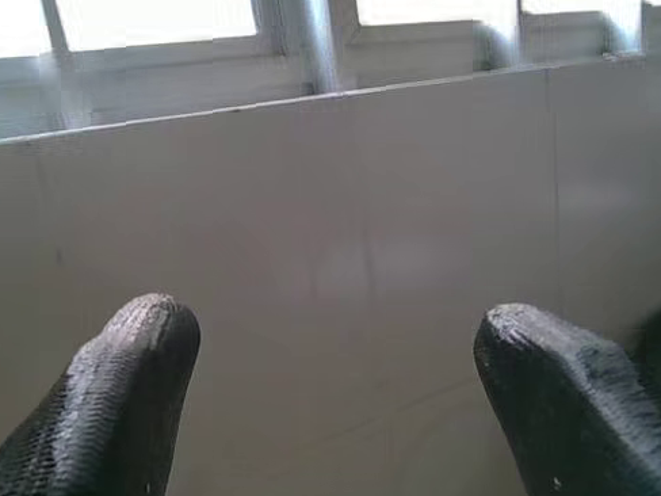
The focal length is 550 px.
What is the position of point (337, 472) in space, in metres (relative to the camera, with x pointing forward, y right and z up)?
(0.404, 0.005, -0.166)

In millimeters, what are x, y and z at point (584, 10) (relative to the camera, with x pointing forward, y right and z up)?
(597, 266, 249)

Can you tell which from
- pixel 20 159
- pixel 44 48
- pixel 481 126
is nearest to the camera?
pixel 20 159

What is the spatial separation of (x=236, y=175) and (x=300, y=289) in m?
0.086

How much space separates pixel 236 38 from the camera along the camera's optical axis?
416mm

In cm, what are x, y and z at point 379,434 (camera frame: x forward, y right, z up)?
(42.1, 3.8, -14.3)

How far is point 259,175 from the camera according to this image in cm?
33.7

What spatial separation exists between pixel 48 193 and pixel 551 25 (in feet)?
1.639

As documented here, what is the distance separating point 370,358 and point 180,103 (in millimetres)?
231

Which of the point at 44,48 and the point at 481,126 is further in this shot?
the point at 481,126

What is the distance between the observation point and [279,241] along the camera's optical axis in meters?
0.350

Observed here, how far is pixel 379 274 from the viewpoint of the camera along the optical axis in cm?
39.6

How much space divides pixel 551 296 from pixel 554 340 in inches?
17.62

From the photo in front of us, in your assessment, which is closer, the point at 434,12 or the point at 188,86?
the point at 188,86

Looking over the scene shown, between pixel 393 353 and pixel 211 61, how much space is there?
25.5 centimetres

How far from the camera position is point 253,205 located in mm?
338

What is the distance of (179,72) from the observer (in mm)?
396

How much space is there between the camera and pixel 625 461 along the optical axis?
0.205 feet

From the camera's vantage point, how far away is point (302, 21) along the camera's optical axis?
439 millimetres

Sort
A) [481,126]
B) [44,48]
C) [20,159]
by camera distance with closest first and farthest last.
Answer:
[20,159]
[44,48]
[481,126]

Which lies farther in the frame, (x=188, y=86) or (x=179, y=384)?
(x=188, y=86)

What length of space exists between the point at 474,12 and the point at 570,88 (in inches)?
4.63

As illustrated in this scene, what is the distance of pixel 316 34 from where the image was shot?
44.1 cm
